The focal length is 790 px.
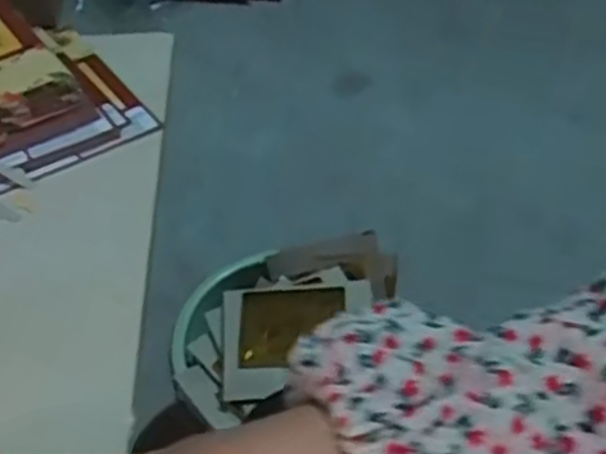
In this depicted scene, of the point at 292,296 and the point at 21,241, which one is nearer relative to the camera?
the point at 21,241

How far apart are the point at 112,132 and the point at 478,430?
322mm

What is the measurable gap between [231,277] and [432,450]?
0.848m

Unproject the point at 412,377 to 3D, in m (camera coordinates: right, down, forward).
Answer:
(0.041, 0.057, 0.307)

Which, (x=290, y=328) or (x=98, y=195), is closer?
(x=98, y=195)

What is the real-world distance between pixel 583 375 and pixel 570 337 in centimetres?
1.5

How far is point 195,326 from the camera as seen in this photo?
1049 millimetres

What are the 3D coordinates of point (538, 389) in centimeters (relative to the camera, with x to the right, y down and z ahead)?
(9.0, 6.3, 31.9)

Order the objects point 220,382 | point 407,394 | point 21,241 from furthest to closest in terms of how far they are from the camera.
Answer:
point 220,382, point 21,241, point 407,394

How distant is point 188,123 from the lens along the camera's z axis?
1816 millimetres

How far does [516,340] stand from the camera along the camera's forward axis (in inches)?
12.97

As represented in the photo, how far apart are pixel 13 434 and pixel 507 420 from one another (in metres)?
0.256

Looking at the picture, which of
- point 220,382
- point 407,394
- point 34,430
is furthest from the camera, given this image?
point 220,382

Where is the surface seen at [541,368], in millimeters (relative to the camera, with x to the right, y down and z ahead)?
(92, 55, 319)

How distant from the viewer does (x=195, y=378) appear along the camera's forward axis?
989 millimetres

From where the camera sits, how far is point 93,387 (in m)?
0.418

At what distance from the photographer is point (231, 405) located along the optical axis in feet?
3.128

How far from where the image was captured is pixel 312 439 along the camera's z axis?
30.5 cm

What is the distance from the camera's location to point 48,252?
470 mm

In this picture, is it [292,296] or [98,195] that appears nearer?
[98,195]

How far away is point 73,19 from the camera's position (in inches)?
79.10

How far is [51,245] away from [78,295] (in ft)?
0.123

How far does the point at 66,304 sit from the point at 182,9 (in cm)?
182.2
